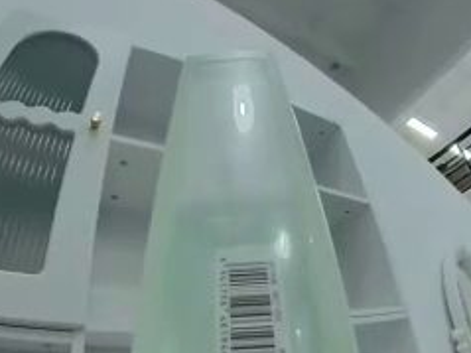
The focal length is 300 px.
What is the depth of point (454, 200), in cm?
189.9
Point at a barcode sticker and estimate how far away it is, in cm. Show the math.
Location: (249, 296)
Endpoints: (217, 311), (282, 311)
Span in pixels = 282 - 217 = 65 px
Actual span ≈ 2.0 cm
Depth = focal length × actual span / span in pixels = 300 × 2.0 / 65 = 9.2 cm
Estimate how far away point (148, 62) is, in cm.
68.3
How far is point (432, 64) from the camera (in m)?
4.077
